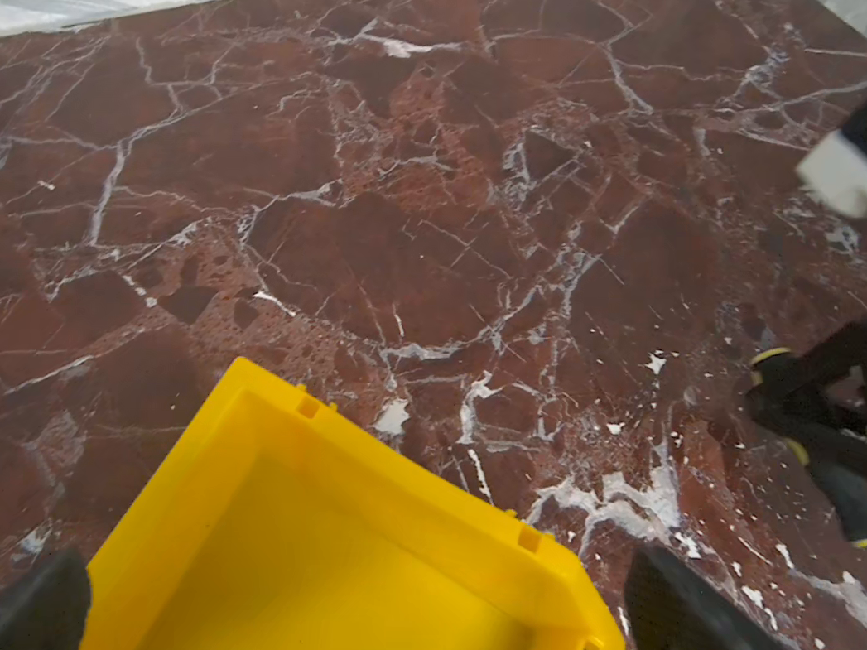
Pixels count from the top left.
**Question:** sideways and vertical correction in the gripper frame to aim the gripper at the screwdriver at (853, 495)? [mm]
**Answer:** 221 mm right, then 106 mm down

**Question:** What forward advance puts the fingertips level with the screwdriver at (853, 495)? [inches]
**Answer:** roughly 4.5 in

